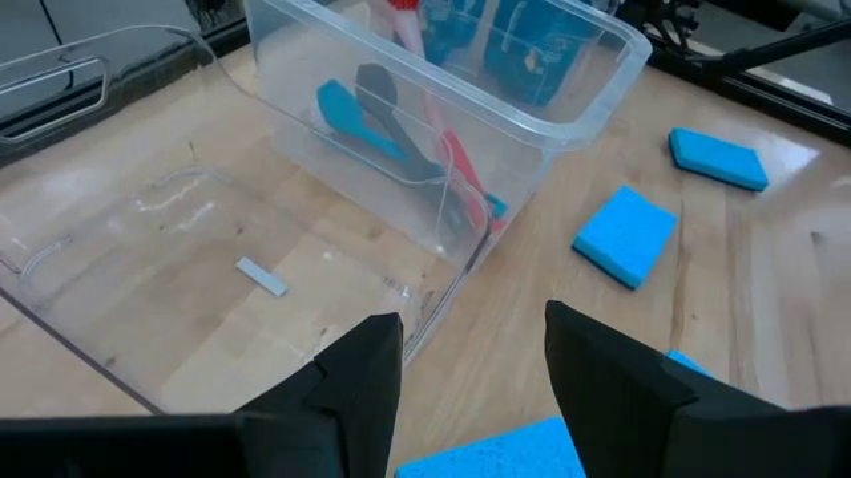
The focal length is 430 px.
The gripper is lined up with the blue brush located at (x=341, y=110) once it moves 6.9 centimeters left and 4.1 centimeters up.
From the fingertips, the distance to the blue sponge located at (x=621, y=238) comes to 29.8 centimeters.
The fingertips would come level with the blue brush located at (x=341, y=110) after a forward move of 19.8 centimeters.
